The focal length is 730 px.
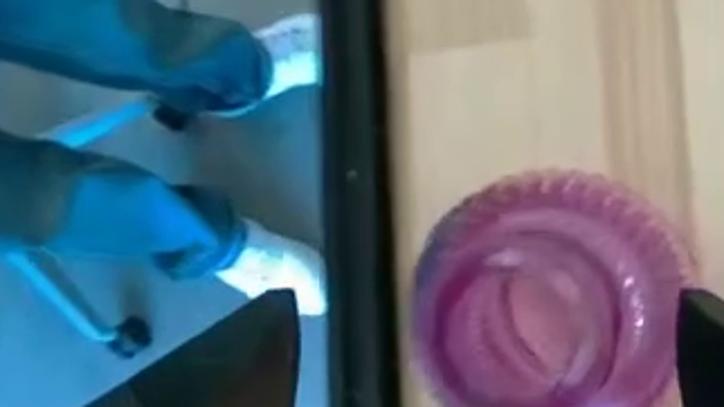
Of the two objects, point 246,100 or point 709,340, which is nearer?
point 709,340

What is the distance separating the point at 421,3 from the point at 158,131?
3.750 feet

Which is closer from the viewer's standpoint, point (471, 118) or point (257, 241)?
point (471, 118)

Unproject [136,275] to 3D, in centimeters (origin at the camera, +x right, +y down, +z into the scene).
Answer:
(-39.1, 12.5, 131.6)

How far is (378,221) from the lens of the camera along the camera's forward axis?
25.9cm

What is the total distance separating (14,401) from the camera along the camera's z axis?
140.2 centimetres

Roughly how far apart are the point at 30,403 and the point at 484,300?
144.6 centimetres

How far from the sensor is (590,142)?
0.766ft

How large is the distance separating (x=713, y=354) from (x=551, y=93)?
0.529 feet

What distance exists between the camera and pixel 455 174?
0.826ft

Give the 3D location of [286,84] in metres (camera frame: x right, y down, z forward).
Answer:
(-0.123, -0.200, 1.240)

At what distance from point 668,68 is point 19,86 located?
1.414 meters

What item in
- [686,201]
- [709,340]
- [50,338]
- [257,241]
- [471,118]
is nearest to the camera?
[709,340]

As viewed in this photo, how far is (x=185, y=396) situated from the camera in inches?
2.89

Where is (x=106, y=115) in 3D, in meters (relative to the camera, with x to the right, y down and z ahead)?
(-0.445, -0.155, 1.327)

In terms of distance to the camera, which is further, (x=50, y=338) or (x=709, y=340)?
(x=50, y=338)

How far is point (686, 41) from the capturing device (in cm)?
22.3

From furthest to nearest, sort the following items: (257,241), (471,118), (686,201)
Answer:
(257,241) > (471,118) > (686,201)

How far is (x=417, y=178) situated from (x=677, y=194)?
0.087m

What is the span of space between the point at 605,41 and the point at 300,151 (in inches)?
39.95

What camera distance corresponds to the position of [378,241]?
0.849ft

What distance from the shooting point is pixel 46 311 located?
1.381 metres

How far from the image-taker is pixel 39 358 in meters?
1.383
